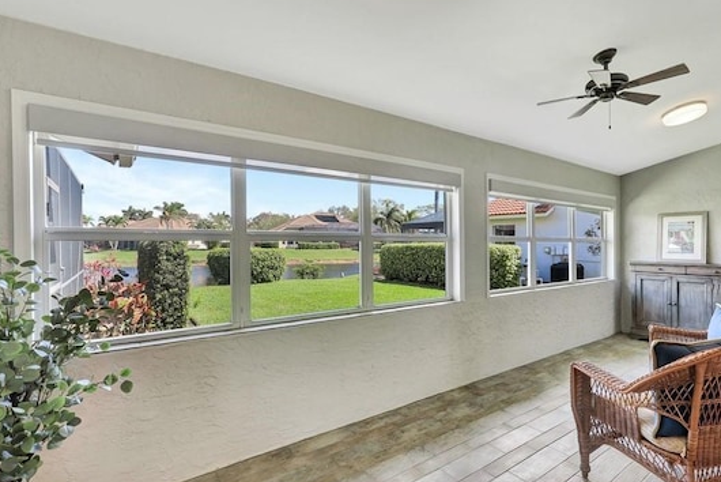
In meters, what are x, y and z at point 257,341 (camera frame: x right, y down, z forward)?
(-0.66, 0.65, 2.41)

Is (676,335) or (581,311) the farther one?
(581,311)

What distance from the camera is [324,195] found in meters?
2.80

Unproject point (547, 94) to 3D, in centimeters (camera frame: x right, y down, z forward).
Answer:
(149, -115, 278)

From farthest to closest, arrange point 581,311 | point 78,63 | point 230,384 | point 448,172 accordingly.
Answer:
point 581,311, point 448,172, point 230,384, point 78,63

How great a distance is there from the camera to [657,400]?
1.58 meters

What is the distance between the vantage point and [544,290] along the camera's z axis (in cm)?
413

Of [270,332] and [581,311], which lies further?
[581,311]

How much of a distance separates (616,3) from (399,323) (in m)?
2.49

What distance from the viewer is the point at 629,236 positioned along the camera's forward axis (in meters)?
5.13

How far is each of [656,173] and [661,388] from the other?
464cm

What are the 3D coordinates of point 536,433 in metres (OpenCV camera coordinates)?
(1.26, 1.37, 2.51)

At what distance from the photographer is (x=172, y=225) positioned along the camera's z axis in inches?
89.2

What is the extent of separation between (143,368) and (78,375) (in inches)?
10.9

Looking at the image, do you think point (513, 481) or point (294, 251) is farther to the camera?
point (294, 251)

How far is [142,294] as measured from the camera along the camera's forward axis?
7.25 ft

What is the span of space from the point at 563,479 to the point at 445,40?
261 cm

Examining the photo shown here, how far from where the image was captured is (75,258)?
2.08m

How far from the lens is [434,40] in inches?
81.2

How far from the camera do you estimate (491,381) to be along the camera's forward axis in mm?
3462

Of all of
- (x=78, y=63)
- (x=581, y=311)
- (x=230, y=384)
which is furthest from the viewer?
(x=581, y=311)

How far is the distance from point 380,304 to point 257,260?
3.53 ft

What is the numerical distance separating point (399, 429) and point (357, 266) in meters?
1.25
